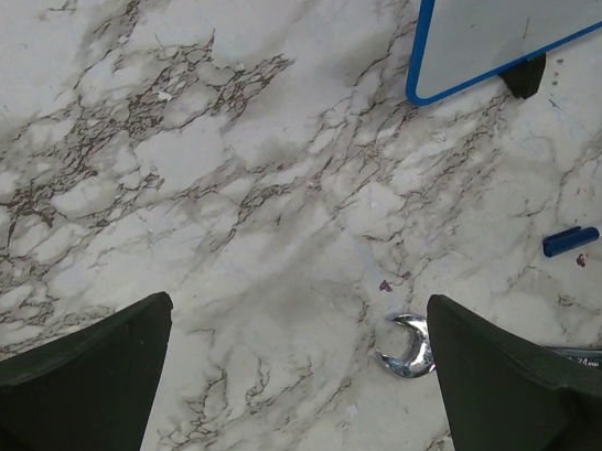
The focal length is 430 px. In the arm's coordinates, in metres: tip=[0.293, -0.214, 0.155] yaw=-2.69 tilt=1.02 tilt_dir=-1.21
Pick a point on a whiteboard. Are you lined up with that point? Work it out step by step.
Whiteboard: at (480, 27)
Going straight down, the gripper lands at: (278, 307)
Error right in the image ≈ 0.114 m
Error up in the image ≈ 0.162 m
Image right, in the arm's axes = (cos(yaw), sin(yaw)) = (cos(-2.69), sin(-2.69)) = (-0.900, -0.436)
Image up, in the arm's axes = (-sin(yaw), cos(yaw)) = (0.436, -0.900)
Move = error right · image right + error up · image up = 0.114 · (-0.900, -0.436) + 0.162 · (0.436, -0.900) = (-0.032, -0.196) m
Goal = tip + move = (0.293, -0.214) + (-0.032, -0.196) = (0.261, -0.410) m
Length of the move = √((-0.032)² + (-0.196)²) = 0.199 m
Lined up (within 0.02 m)? 0.199 ≥ 0.02, so no
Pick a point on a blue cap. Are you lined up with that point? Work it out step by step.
Blue cap: at (577, 236)
Going straight down, the gripper lands at: (278, 307)
Error right in the image ≈ 0.216 m
Error up in the image ≈ 0.050 m
Image right, in the arm's axes = (cos(yaw), sin(yaw)) = (cos(-2.69), sin(-2.69)) = (-0.900, -0.436)
Image up, in the arm's axes = (-sin(yaw), cos(yaw)) = (0.436, -0.900)
Move = error right · image right + error up · image up = 0.216 · (-0.900, -0.436) + 0.050 · (0.436, -0.900) = (-0.173, -0.139) m
Goal = tip + move = (0.293, -0.214) + (-0.173, -0.139) = (0.120, -0.353) m
Length of the move = √((-0.173)² + (-0.139)²) = 0.222 m
Lined up (within 0.02 m)? 0.222 ≥ 0.02, so no
